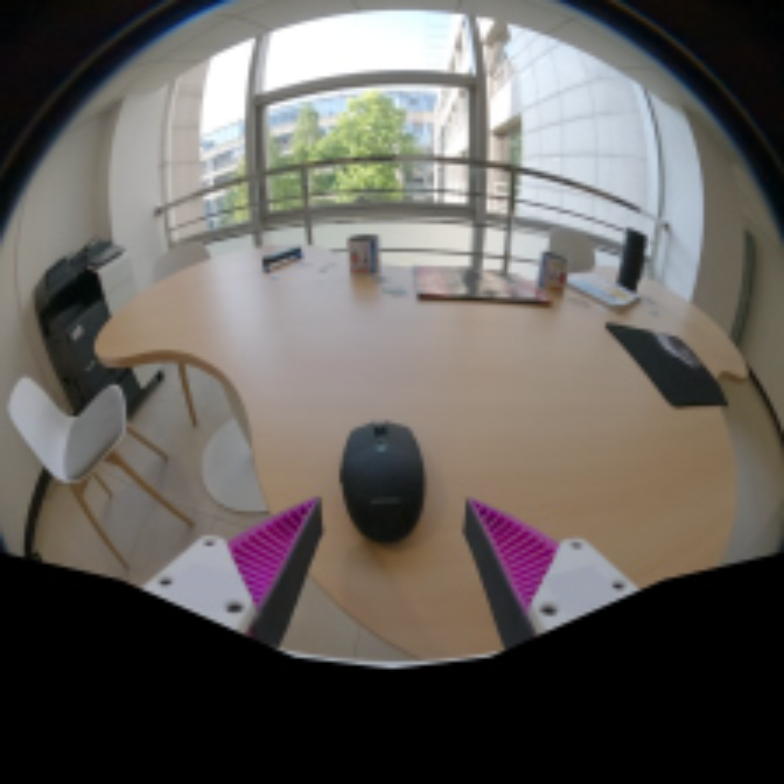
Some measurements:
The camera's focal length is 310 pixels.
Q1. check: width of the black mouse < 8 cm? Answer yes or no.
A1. Yes.

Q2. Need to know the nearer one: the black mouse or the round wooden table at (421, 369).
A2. black mouse

